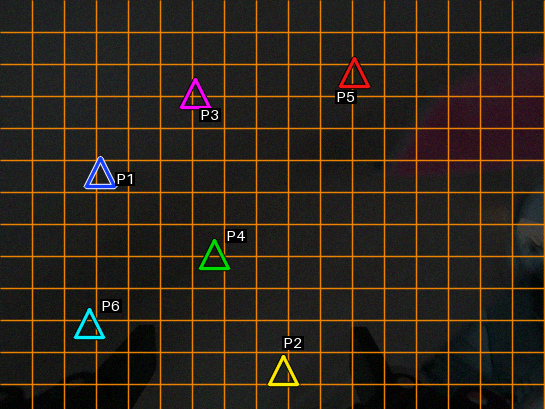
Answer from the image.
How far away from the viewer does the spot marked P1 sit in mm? 429
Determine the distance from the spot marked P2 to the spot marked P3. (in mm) 526
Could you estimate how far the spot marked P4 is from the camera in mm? 524
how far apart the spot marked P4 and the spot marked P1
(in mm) 202
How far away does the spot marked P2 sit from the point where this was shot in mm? 642
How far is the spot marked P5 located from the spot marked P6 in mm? 566
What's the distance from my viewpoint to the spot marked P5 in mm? 554
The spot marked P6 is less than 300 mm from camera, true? no
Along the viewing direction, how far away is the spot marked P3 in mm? 456
